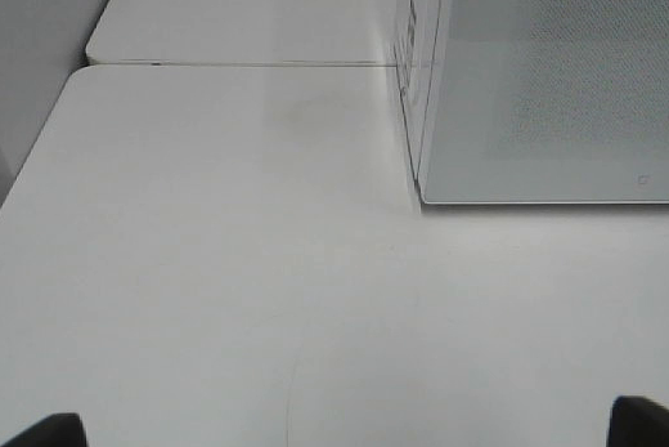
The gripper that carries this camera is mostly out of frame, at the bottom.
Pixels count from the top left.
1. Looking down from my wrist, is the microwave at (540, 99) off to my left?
Nope.
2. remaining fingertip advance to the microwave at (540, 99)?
0.372 m.
